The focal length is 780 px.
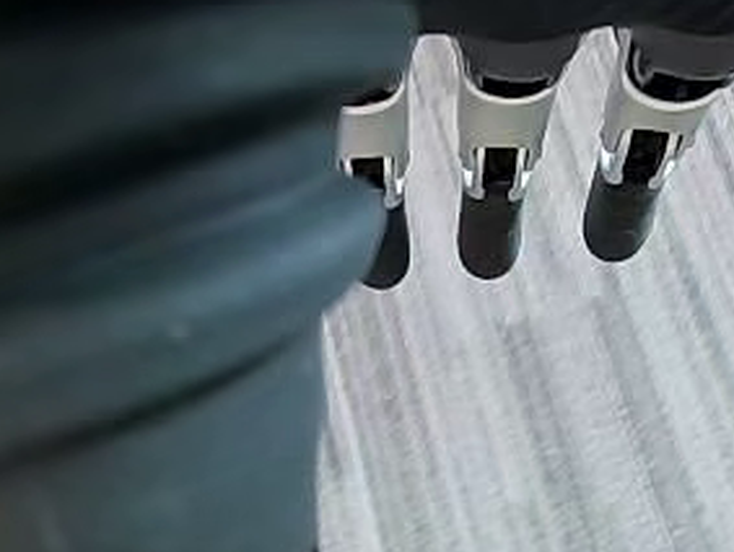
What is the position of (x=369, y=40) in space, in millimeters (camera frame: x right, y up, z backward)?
(0, 17, -59)

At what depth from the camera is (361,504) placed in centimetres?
59.3

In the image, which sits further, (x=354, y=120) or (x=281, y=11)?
(x=354, y=120)

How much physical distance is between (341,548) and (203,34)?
58.7 cm

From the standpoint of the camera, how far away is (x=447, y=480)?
57.5 centimetres

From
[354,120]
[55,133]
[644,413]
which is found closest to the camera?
[55,133]

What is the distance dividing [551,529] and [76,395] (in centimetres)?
54.0

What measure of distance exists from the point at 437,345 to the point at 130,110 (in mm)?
566

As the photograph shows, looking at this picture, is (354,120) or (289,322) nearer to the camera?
(289,322)

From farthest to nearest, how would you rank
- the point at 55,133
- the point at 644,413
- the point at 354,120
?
the point at 644,413, the point at 354,120, the point at 55,133

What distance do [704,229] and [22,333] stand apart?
57.8 cm

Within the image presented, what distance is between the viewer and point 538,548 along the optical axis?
0.539 m

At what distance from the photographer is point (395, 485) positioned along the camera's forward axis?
1.926ft

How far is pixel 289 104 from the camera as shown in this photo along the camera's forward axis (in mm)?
54

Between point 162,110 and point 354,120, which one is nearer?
point 162,110

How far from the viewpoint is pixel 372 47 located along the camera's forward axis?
0.060 m

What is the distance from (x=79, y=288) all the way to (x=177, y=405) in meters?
0.010

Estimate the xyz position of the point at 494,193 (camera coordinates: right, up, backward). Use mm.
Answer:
(28, 18, -171)

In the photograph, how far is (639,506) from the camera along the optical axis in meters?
0.524

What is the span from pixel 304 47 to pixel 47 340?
0.025 meters

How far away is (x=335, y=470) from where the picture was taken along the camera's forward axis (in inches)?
23.95

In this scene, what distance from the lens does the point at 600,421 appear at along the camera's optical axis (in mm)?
548

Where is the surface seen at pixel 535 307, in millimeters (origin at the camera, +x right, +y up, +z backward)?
(129, -24, -586)
